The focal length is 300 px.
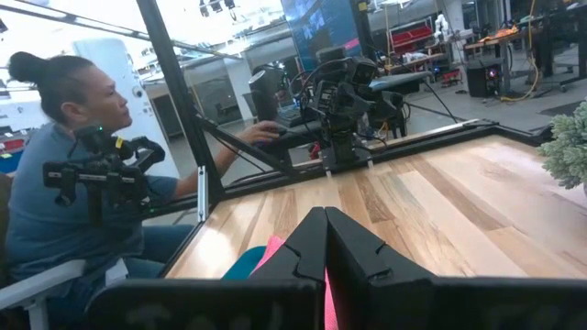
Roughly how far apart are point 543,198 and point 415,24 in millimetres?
4979

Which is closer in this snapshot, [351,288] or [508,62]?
[351,288]

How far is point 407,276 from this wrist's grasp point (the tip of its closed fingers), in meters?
0.05

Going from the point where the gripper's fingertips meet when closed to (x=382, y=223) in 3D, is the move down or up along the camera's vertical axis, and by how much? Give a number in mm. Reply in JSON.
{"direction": "down", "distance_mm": 73}

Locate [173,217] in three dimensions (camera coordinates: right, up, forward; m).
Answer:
(-0.330, -0.139, 0.810)

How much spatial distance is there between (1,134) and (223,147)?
2.87 meters

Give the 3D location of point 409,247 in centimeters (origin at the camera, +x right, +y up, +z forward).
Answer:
(15.6, -11.1, 40.4)

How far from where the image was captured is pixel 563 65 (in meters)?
4.03

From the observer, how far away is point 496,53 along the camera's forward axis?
421.1 cm

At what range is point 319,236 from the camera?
3.14 inches

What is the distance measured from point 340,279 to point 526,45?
5413mm

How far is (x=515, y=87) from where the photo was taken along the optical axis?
4276 millimetres

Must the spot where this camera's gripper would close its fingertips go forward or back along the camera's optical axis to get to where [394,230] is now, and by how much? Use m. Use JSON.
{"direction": "forward", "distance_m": 0.343}

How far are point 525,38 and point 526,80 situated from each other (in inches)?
21.99

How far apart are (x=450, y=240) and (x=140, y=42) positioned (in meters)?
4.34

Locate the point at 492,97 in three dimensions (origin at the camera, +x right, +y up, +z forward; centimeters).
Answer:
(291.5, 102.3, 437.0)

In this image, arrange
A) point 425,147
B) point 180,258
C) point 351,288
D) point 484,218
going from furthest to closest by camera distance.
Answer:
point 425,147, point 180,258, point 484,218, point 351,288

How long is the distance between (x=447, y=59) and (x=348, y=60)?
494.4 cm

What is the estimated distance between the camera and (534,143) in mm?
591

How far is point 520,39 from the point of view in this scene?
412.7 cm

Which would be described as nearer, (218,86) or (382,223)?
(382,223)

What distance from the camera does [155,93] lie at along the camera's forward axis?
4233 millimetres

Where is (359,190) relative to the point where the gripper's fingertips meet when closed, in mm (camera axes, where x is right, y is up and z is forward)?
(124, -31, 519)

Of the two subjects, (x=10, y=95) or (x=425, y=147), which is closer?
(x=425, y=147)

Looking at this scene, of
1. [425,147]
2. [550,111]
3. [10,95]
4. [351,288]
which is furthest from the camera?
[550,111]

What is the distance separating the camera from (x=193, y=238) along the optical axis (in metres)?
0.63

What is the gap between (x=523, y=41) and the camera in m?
4.10
